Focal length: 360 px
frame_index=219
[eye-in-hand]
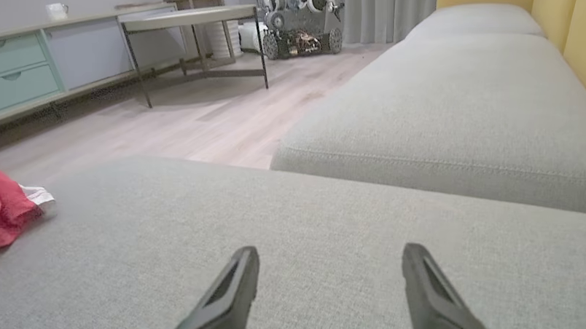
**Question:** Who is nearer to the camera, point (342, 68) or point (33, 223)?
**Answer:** Point (33, 223).

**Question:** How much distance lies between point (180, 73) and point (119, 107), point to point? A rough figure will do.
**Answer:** 0.88 metres.

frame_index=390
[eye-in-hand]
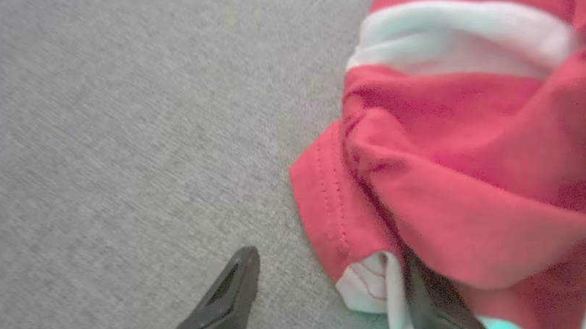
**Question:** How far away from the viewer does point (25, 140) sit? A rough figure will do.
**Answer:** 0.15 metres.

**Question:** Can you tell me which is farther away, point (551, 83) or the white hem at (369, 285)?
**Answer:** The white hem at (369, 285).

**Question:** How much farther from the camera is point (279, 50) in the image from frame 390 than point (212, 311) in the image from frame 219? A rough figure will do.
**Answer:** 0.08 metres.

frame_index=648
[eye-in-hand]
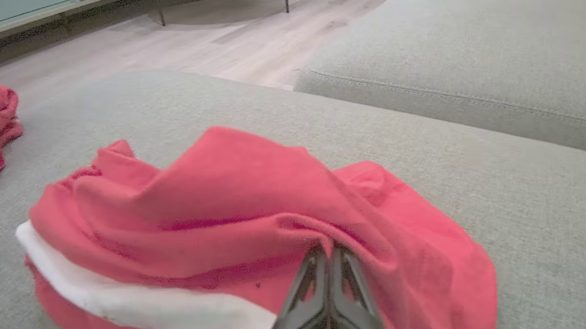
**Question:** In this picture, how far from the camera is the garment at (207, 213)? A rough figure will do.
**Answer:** 0.14 metres.

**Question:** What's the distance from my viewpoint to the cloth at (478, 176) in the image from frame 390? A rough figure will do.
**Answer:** 0.08 metres.

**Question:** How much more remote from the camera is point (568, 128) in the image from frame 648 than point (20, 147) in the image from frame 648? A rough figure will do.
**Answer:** 0.06 metres.

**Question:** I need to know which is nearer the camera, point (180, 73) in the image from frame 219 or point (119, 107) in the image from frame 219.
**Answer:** Point (119, 107) in the image from frame 219.

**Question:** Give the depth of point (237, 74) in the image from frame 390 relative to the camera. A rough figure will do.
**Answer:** 0.16 metres.

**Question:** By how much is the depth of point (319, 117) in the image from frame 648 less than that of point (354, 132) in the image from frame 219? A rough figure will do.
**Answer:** 0.22 metres.

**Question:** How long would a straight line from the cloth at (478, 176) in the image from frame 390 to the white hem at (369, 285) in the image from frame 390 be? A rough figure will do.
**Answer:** 0.04 metres.

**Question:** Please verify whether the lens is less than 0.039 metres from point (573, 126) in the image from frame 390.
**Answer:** No.

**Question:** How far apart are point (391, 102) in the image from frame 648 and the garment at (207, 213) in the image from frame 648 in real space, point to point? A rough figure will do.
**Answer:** 0.46 metres.

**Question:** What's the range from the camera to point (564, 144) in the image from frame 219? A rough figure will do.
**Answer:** 0.48 metres.

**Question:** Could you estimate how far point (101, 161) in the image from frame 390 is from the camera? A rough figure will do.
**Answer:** 0.14 metres.

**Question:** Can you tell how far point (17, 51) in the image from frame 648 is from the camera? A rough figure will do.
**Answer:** 2.08 metres.

